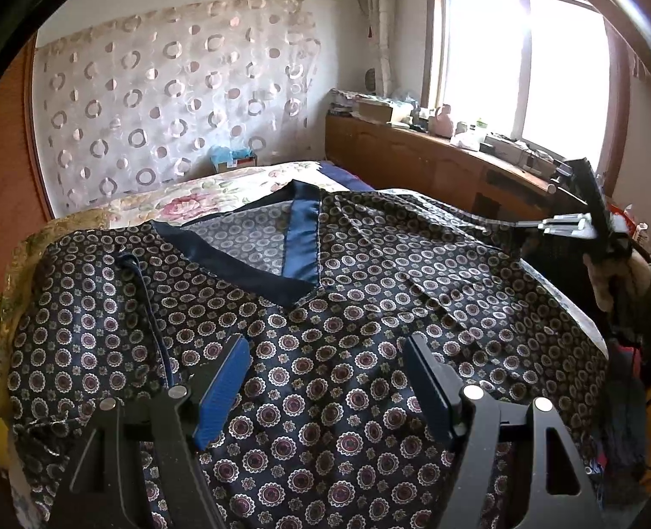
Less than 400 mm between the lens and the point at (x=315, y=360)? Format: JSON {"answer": true}
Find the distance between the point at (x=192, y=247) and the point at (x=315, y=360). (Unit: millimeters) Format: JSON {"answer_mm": 203}
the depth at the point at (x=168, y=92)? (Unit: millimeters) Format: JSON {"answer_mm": 1316}
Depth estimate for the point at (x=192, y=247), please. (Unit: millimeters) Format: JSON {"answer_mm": 287}
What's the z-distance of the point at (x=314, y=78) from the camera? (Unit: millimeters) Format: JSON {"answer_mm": 1789}
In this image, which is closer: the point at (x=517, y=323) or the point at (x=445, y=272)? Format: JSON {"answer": "point at (x=517, y=323)"}
